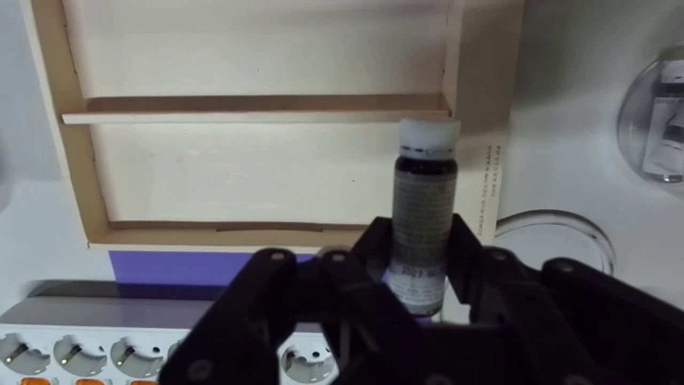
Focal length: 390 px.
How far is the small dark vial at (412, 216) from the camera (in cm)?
15.3
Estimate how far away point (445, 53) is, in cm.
25.1
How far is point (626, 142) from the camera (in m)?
0.268
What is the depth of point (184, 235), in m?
0.285
